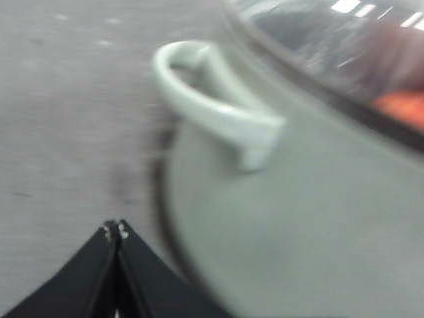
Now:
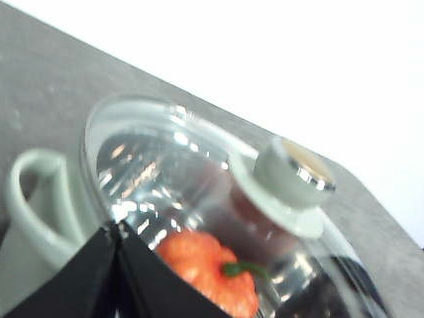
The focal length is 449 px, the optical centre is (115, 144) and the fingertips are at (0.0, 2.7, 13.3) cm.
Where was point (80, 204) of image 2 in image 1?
[248, 75]
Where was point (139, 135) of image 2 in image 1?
[290, 13]
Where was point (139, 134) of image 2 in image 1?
[290, 12]
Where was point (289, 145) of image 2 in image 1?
out of view
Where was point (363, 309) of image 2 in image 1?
out of view
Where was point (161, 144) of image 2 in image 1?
[321, 19]
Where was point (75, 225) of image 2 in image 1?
[247, 96]
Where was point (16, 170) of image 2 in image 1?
[161, 59]
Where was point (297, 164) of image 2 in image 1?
out of view
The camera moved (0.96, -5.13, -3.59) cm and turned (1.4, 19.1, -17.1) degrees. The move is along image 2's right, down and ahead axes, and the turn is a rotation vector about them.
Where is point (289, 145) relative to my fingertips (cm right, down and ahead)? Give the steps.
Match in image 1: out of view, so can't triangulate
Depth ≈ 27.5 cm
Right of the camera = (x − centre x) × depth / focal length = (289 − 115) × 27.5 / 449 = 10.7 cm
Down from the camera = (y − centre y) × depth / focal length = (145 − 144) × 27.5 / 449 = 0.1 cm
From the fingertips = (right, down, depth) − fingertips = (10.7, 0.1, 27.5) − (0.0, 2.7, 13.3) = (10.7, -2.6, 14.2) cm
Between the fingers? no
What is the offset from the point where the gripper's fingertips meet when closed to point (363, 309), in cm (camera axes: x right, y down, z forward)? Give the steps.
Match in image 1: out of view, so can't triangulate
Depth ≈ 31.5 cm
Right of the camera = (x − centre x) × depth / focal length = (363 − 115) × 31.5 / 449 = 17.4 cm
Down from the camera = (y − centre y) × depth / focal length = (309 − 144) × 31.5 / 449 = 11.6 cm
From the fingertips = (right, down, depth) − fingertips = (17.4, 11.6, 31.5) − (0.0, 2.7, 13.3) = (17.4, 8.9, 18.2) cm
Between the fingers? no
